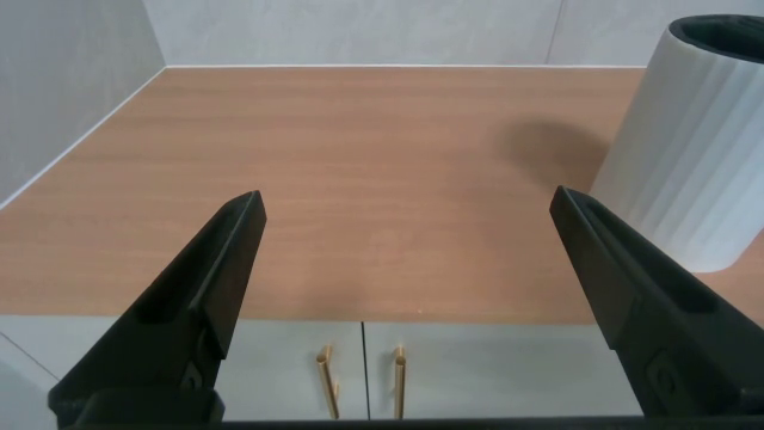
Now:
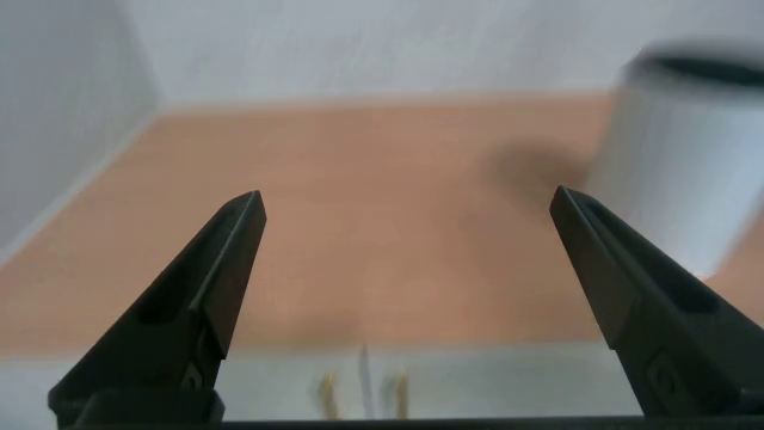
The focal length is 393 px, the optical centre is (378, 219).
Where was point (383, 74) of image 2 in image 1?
[396, 42]
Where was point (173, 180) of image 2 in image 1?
[176, 143]
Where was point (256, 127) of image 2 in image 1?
[262, 91]
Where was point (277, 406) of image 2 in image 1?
[274, 374]
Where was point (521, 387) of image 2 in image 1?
[520, 368]
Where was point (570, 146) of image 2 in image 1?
[587, 125]
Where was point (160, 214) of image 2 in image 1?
[161, 176]
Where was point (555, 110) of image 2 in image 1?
[574, 87]
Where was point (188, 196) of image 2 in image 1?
[190, 159]
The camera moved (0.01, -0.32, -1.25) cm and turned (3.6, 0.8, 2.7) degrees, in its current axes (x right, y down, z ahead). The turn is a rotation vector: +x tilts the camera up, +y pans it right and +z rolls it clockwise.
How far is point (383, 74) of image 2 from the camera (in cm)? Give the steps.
Match in image 1: (396, 42)
Lens distortion: small
With the camera's turn undone = (396, 42) rotated by (-3.6, -0.8, -2.7) degrees = (383, 70)
Shift in y = 70 - 74 = -4 px, too small to triangulate
Depth: about 74.5 cm
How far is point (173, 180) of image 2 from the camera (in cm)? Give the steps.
Match in image 1: (176, 143)
Lens distortion: small
With the camera's turn undone = (176, 143) rotated by (-3.6, -0.8, -2.7) degrees = (168, 178)
Shift in x = 168 - 173 = -5 px, too small to triangulate
Depth: about 54.2 cm
